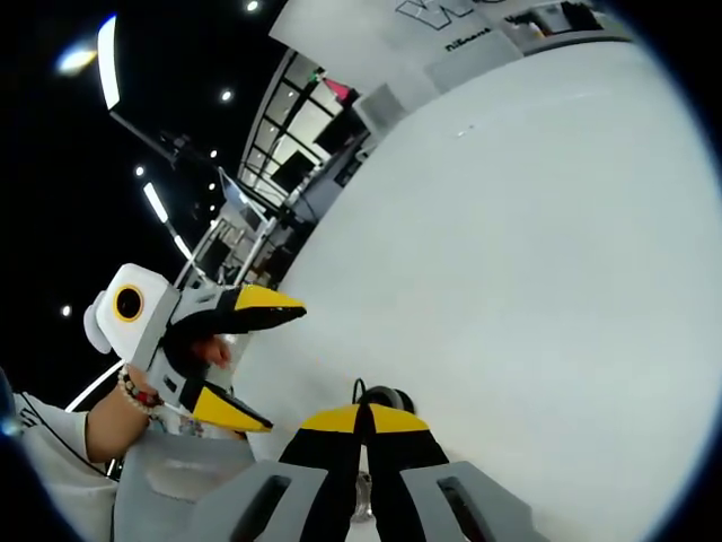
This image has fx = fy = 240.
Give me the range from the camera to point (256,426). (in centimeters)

About 9.9 centimeters.

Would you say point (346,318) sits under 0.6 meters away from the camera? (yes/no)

Yes.

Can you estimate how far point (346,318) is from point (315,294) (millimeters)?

About 132 millimeters.

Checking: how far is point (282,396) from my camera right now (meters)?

About 0.271 meters.

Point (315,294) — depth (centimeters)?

About 38.0 centimeters.

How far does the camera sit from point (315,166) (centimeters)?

About 256.8 centimeters.

